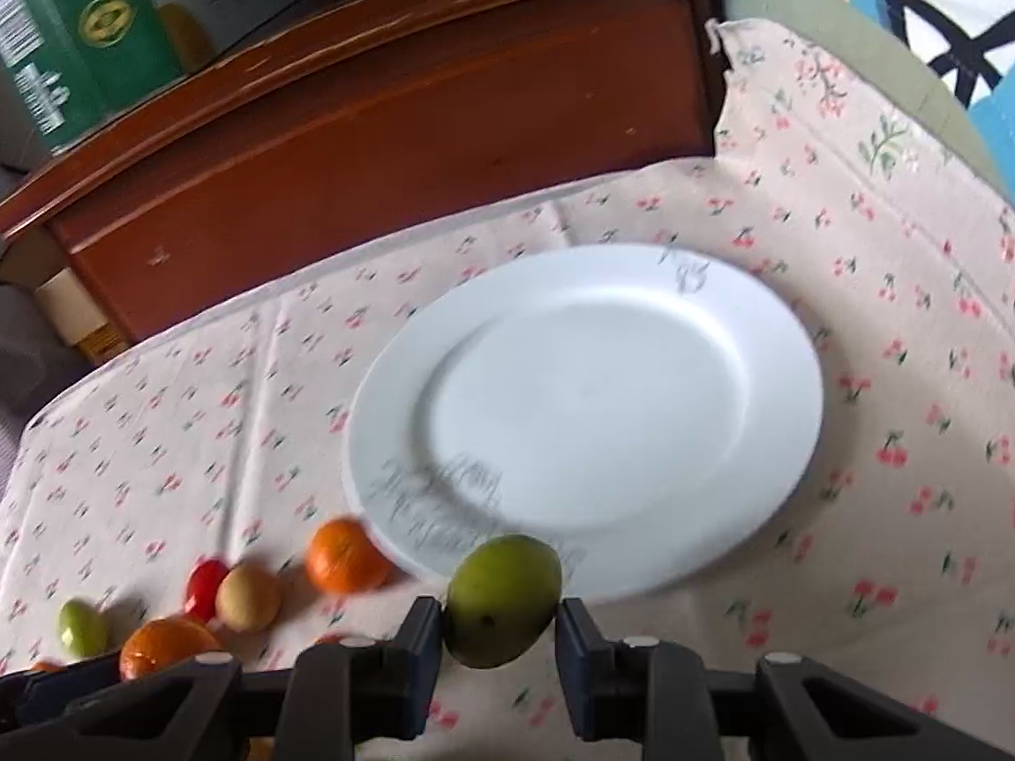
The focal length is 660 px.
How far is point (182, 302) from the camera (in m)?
0.417
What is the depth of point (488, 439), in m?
0.284
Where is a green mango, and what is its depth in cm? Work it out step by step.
Location: (504, 600)
Edge pixels: (493, 669), (512, 533)
Size in pixels = sqrt((512 - 493)**2 + (669 - 533)**2) = 137 px
Real size ~ 3.1 cm
Distance = focal length * real size / size in pixels = 660 * 3.1 / 137 = 14.9 cm
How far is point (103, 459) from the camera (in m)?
0.379
